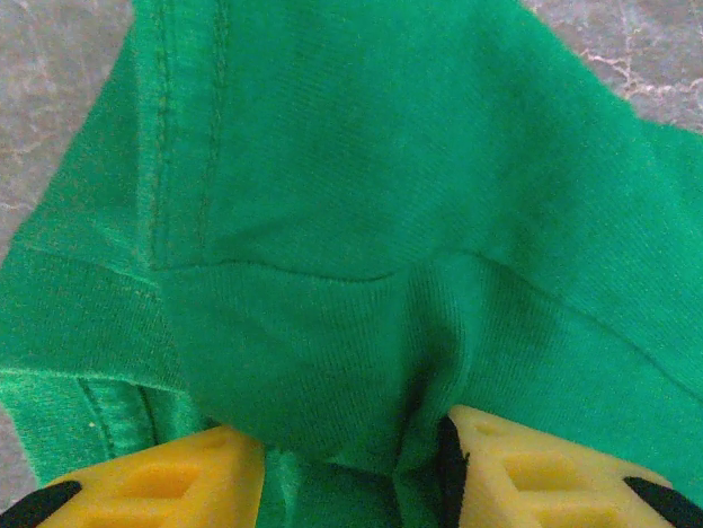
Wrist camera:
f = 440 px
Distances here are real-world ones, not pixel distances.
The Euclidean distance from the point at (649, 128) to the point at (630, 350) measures 2 inches.
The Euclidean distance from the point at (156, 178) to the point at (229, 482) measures 2 inches.
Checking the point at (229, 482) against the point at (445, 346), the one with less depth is the point at (229, 482).
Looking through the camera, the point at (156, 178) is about 3 inches away.
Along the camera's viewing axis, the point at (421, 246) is 3 inches out.
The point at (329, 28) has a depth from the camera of 3 inches.
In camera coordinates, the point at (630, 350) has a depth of 4 inches.
